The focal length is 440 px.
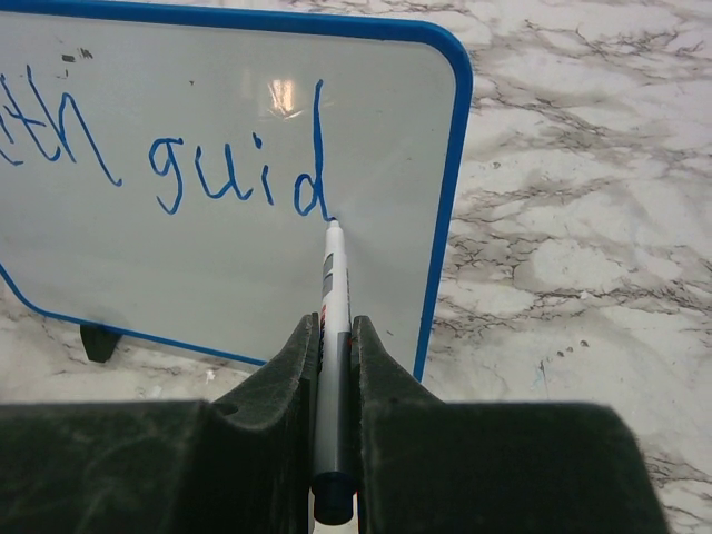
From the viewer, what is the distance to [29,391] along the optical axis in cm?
31.9

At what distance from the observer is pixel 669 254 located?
1.065ft

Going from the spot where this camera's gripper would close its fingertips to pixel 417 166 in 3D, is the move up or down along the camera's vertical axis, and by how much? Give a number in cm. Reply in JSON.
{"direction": "up", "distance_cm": 6.1}

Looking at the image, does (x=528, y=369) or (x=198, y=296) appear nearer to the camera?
(x=198, y=296)

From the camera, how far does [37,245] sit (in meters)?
0.273

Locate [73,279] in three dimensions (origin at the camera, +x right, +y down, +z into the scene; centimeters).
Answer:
(-18.9, 0.6, 28.6)

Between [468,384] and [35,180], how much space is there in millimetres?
287

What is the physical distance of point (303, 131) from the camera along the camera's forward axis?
177mm

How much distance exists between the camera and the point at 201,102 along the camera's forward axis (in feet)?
0.591

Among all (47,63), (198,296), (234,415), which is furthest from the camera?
(198,296)

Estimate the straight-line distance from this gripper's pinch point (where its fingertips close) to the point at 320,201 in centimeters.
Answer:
7.0

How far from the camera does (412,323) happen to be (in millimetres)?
229

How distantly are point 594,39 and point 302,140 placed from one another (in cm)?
41.5

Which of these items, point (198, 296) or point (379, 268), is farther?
point (198, 296)

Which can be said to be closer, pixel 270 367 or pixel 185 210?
pixel 270 367

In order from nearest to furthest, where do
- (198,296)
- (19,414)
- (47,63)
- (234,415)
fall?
(19,414), (234,415), (47,63), (198,296)

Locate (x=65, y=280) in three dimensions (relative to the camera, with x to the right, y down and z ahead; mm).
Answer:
(-198, 7, 290)

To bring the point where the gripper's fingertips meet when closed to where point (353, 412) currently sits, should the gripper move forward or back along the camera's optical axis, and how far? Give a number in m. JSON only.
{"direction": "back", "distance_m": 0.045}

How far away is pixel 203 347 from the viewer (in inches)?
11.66

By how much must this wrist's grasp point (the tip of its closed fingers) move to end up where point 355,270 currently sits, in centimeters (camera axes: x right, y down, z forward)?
(0.4, -1.9, 6.8)

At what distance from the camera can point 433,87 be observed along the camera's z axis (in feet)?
0.501

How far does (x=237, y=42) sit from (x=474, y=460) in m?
0.170

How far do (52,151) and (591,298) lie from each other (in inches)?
13.65

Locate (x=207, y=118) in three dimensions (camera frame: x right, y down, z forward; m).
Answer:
(-0.064, -0.064, 0.184)

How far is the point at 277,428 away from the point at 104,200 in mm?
216

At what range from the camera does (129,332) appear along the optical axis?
30.8 cm

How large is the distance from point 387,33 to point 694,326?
0.295 meters
